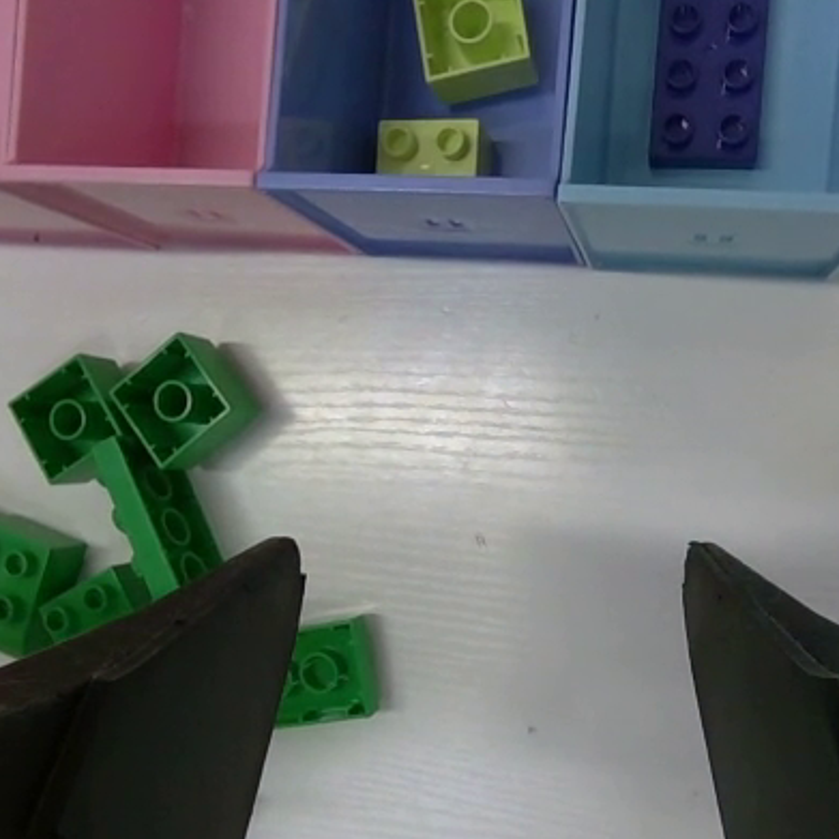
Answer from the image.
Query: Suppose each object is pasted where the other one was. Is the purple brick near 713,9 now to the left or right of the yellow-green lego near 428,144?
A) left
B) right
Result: A
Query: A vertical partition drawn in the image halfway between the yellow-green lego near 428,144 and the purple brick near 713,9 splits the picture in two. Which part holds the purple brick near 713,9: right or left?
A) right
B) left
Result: A
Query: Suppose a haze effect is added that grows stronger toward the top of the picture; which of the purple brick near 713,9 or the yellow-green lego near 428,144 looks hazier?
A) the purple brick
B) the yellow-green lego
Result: A
